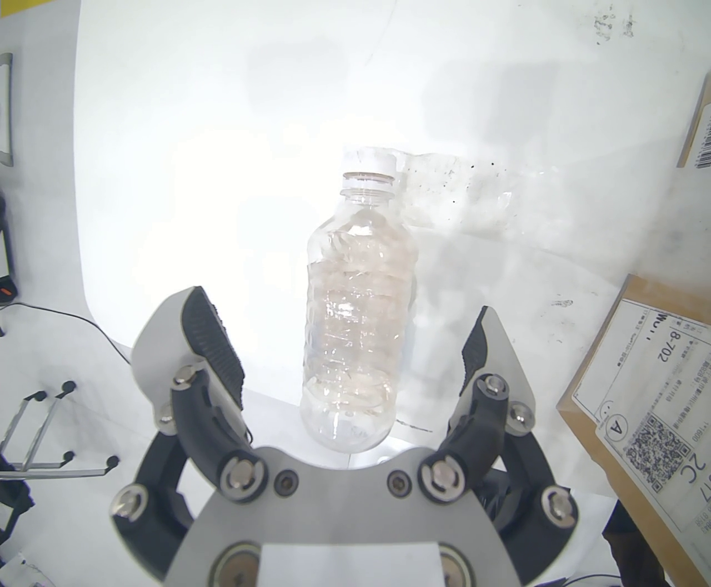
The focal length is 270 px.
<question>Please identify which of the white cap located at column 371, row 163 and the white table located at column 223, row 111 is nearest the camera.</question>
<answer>In this photo, of the white cap located at column 371, row 163 and the white table located at column 223, row 111, the one closer to the camera is the white cap.</answer>
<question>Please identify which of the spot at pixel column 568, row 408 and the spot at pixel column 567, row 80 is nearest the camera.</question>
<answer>In this photo, of the spot at pixel column 568, row 408 and the spot at pixel column 567, row 80, the one closer to the camera is the spot at pixel column 567, row 80.</answer>
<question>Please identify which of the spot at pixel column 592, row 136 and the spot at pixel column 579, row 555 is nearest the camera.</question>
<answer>In this photo, of the spot at pixel column 592, row 136 and the spot at pixel column 579, row 555, the one closer to the camera is the spot at pixel column 592, row 136.</answer>
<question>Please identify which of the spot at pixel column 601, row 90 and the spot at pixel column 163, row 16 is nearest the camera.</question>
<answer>In this photo, of the spot at pixel column 601, row 90 and the spot at pixel column 163, row 16, the one closer to the camera is the spot at pixel column 601, row 90.</answer>
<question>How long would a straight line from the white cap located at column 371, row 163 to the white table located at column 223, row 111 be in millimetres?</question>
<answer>The actual distance between the white cap located at column 371, row 163 and the white table located at column 223, row 111 is close to 135 millimetres.</answer>
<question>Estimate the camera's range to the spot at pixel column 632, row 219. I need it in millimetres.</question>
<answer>The z-distance from the camera to the spot at pixel column 632, row 219 is 151 millimetres.</answer>
